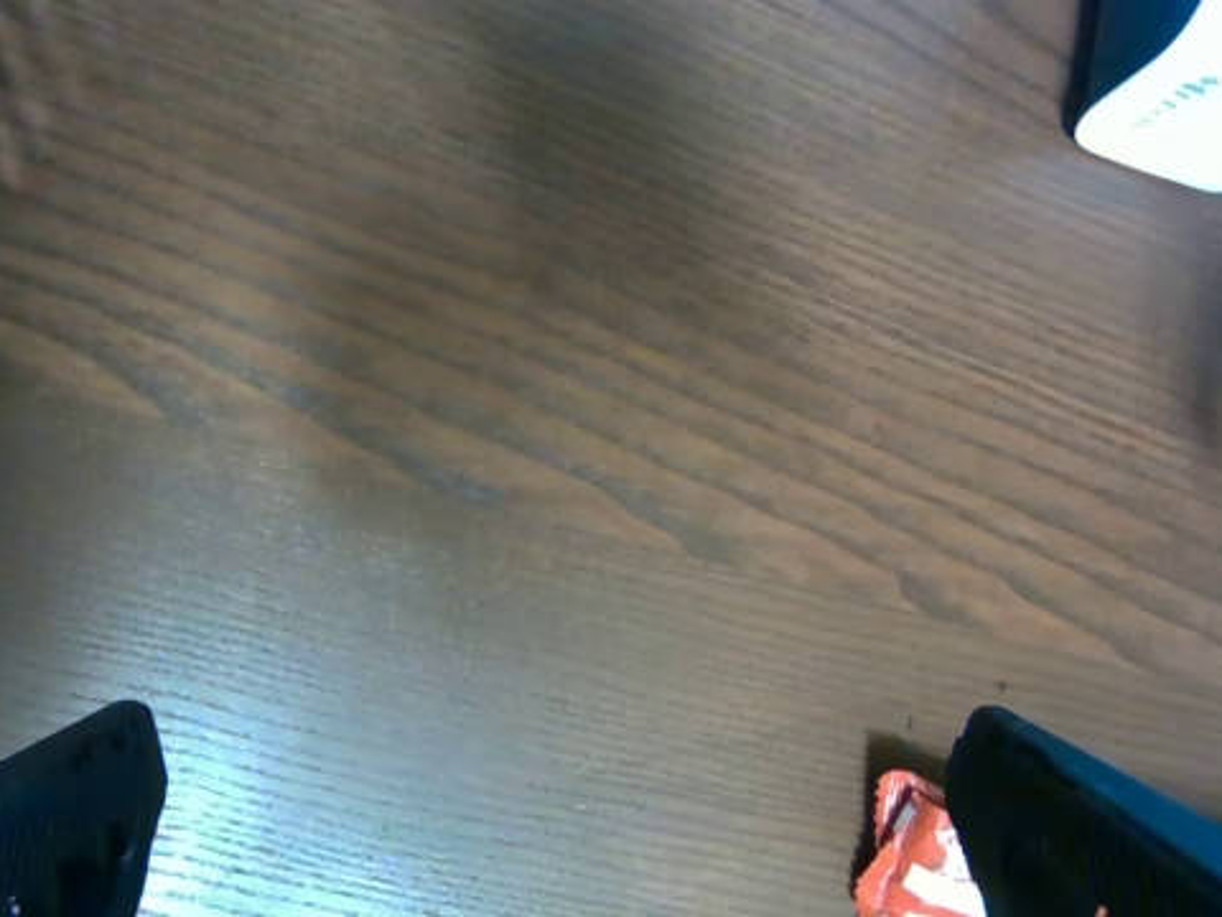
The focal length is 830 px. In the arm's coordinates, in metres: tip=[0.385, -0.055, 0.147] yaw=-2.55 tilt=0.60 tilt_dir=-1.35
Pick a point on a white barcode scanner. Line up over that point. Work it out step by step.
White barcode scanner: pixel (1215, 103)
Spot straight below the gripper: (420, 618)
Offset right in the picture ≈ 0.256 m
Offset up in the picture ≈ 0.174 m
Picture right, in the arm's axes = (cos(yaw), sin(yaw)) = (cos(-2.55), sin(-2.55)) = (-0.830, -0.558)
Picture up, in the arm's axes = (-sin(yaw), cos(yaw)) = (0.558, -0.830)
Move = offset right × picture right + offset up × picture up = 0.256 × (-0.830, -0.558) + 0.174 × (0.558, -0.830) = (-0.115, -0.287) m
New position = tip + move = (0.385, -0.055) + (-0.115, -0.287) = (0.270, -0.342) m
Length of the move = √((-0.115)² + (-0.287)²) = 0.309 m
Lined up to begin with (within 0.02 m)? 0.309 ≥ 0.02, so no
